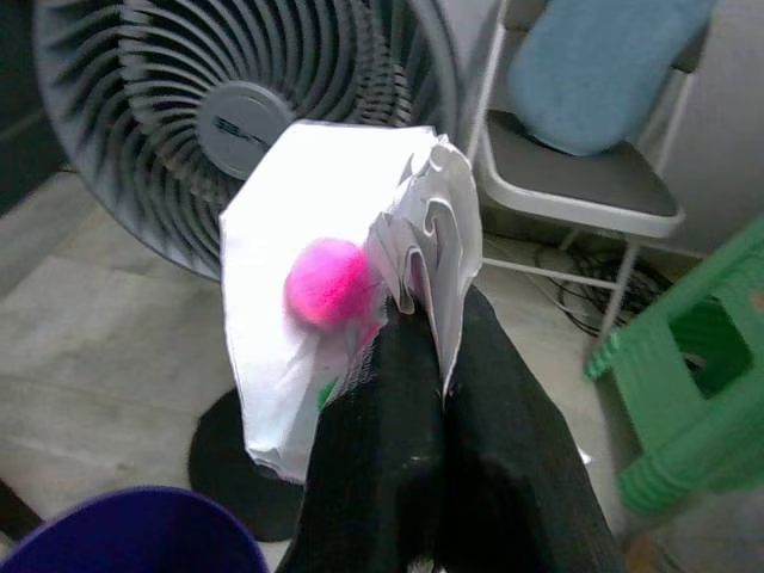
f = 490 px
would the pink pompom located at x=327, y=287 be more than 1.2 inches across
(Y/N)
N
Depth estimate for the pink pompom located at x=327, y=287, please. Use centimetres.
11.2 centimetres
